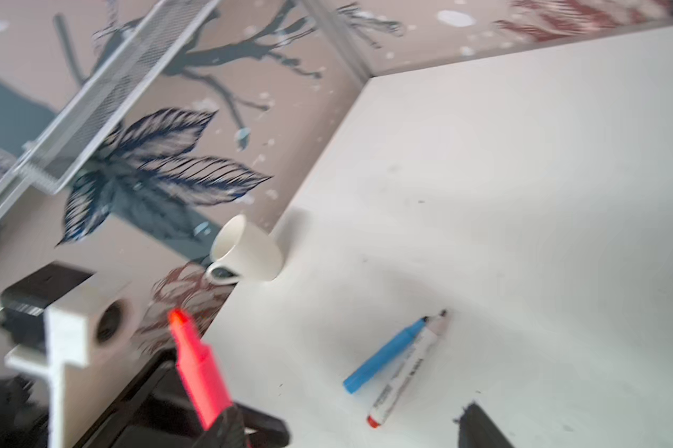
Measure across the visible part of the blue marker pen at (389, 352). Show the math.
True span ≈ 11.7 cm
Endpoints: (346, 390), (428, 318)
Apparent span = √((428 − 346)² + (390 − 318)²) = 109 px
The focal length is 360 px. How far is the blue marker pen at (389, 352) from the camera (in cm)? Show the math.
Depth = focal length × true span / apparent span = 360 × 11.7 / 109 = 38.6 cm
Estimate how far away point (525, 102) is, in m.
0.466
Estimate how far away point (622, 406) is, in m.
0.255
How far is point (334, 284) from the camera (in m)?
0.516
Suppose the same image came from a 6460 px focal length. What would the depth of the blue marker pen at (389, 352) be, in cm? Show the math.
Depth = focal length × true span / apparent span = 6460 × 11.7 / 109 = 693.4 cm
